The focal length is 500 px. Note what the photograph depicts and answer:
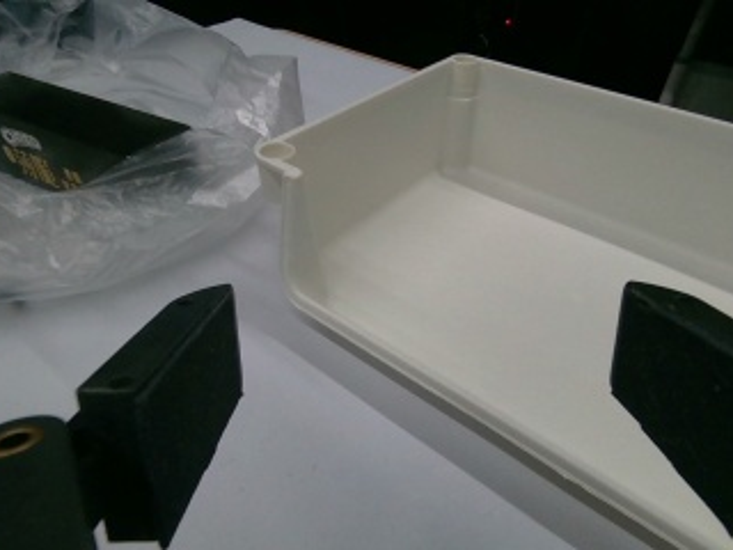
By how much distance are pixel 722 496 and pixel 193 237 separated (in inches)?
9.72

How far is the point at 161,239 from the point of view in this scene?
9.86 inches

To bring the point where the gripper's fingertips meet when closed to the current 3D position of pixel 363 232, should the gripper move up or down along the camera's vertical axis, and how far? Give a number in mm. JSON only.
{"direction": "up", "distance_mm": 34}

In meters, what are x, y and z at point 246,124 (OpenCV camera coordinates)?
(-0.061, -0.076, 0.253)

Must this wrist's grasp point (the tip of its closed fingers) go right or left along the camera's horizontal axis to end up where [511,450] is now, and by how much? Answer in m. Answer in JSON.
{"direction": "right", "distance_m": 0.050}

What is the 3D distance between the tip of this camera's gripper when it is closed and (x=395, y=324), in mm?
150

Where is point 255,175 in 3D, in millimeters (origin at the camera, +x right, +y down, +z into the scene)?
(-57, -52, 259)

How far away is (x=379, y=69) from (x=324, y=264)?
0.34 m

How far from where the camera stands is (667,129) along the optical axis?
28.1 cm

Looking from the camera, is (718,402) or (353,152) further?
(353,152)

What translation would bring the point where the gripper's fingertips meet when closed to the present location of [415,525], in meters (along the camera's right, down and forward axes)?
(0.006, 0.088, 0.074)

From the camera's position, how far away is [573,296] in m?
0.28

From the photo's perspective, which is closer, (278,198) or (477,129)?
(278,198)

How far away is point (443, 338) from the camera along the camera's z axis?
25.4 centimetres

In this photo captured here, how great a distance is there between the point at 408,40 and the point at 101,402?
193.2 cm

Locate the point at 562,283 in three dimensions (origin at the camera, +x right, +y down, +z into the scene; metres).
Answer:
(0.114, 0.005, 0.287)

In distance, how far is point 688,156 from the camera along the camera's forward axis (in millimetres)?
280

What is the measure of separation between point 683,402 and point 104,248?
0.779ft

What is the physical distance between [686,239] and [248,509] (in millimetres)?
290

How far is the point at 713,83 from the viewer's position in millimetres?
1295

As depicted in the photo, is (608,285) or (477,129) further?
(477,129)

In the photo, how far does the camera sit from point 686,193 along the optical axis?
0.951 ft

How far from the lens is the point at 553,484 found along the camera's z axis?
0.651 ft

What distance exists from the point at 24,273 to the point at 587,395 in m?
0.28

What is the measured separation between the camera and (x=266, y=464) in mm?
204

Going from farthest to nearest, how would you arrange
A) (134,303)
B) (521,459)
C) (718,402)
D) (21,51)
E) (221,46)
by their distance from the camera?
(21,51) → (221,46) → (134,303) → (521,459) → (718,402)

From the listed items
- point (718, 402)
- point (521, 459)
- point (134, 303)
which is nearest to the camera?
point (718, 402)
